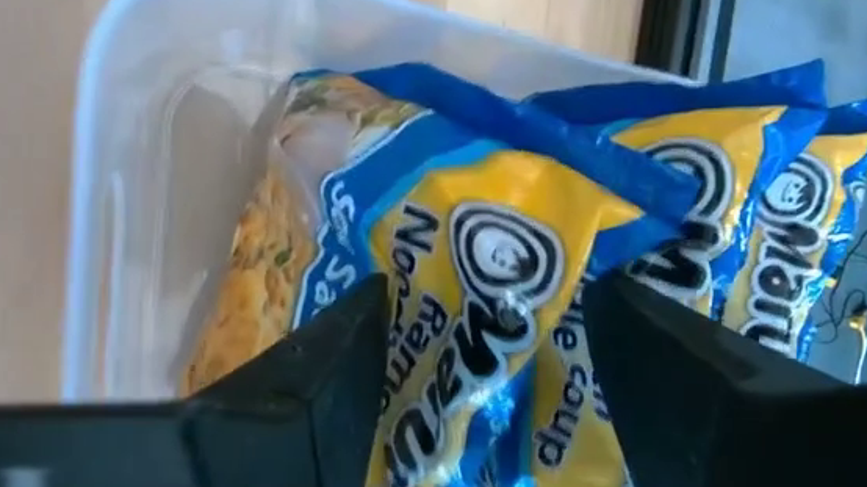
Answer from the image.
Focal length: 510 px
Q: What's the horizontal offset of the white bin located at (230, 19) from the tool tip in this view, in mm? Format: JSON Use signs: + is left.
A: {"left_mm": 71}
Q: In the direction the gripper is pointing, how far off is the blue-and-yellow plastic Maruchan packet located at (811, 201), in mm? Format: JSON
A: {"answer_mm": 22}
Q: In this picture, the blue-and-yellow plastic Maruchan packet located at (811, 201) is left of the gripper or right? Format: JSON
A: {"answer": "right"}
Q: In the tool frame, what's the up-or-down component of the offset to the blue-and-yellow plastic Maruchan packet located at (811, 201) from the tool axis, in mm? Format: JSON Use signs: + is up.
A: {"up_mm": 15}
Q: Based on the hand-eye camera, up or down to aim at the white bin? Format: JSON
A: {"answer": "up"}
